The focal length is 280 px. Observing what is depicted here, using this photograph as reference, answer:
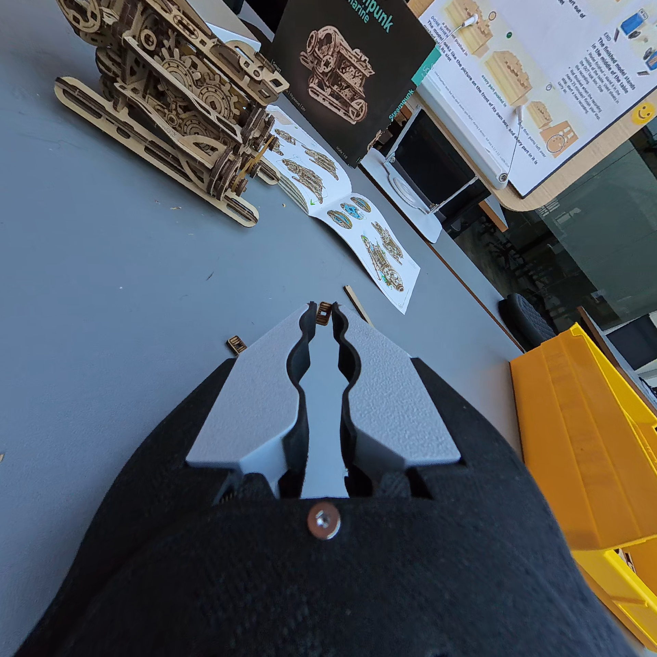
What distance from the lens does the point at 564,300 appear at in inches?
153.48

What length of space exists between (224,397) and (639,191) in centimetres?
475.4

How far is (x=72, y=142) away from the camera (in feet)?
0.541

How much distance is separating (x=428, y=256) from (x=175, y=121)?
15.62 inches

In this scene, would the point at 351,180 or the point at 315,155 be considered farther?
the point at 351,180

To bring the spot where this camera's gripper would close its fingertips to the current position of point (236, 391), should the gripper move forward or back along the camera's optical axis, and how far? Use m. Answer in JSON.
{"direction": "back", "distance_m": 0.071}

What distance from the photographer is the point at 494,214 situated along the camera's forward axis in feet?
4.890

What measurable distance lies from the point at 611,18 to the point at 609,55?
38mm

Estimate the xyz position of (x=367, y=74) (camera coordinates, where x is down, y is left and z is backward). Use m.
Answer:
(-0.341, -0.053, -0.370)

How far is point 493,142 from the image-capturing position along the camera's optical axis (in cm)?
40.3

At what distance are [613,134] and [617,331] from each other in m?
2.741

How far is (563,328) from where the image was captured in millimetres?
4196

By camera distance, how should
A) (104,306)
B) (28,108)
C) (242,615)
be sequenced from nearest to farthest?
(242,615) → (104,306) → (28,108)

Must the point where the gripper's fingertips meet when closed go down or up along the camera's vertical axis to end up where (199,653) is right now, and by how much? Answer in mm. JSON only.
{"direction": "down", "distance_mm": 57}

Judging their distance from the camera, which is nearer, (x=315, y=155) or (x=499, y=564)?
(x=499, y=564)

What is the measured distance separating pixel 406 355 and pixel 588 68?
0.540m

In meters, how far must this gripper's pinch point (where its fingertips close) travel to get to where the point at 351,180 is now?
0.341

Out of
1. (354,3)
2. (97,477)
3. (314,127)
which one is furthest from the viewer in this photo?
(314,127)

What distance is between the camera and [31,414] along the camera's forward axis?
0.330ft

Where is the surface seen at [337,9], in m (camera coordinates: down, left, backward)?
(-0.401, -0.012, -0.346)

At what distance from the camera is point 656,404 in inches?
74.85

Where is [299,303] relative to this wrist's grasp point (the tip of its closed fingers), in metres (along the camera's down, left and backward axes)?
(-0.006, 0.021, -0.064)

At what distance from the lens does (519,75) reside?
0.378 metres

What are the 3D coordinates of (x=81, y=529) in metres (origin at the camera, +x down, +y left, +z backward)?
(0.069, 0.085, -0.095)

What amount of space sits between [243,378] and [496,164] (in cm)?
48.3

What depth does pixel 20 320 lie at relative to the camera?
0.112 m

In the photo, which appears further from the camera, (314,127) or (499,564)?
(314,127)
